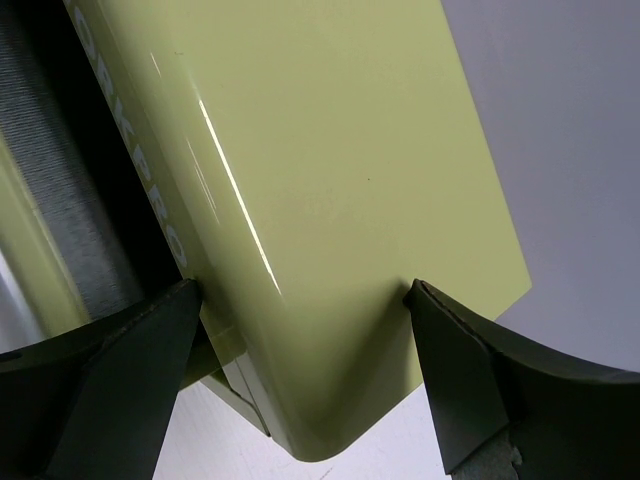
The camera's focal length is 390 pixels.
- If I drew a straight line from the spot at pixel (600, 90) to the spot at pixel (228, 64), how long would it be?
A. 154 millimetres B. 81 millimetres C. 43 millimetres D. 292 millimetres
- D. 292 millimetres
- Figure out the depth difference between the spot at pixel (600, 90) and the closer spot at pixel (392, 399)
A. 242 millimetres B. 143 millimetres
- B. 143 millimetres
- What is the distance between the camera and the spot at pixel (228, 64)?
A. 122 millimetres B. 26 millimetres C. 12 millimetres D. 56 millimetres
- A. 122 millimetres
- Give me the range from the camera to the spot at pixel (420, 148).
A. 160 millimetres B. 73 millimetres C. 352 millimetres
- A. 160 millimetres
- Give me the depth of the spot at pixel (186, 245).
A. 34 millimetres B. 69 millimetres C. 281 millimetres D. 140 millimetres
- D. 140 millimetres
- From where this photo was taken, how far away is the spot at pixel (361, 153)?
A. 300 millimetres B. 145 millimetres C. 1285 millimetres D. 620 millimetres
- B. 145 millimetres
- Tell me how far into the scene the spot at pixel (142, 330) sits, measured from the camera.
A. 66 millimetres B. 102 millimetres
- B. 102 millimetres
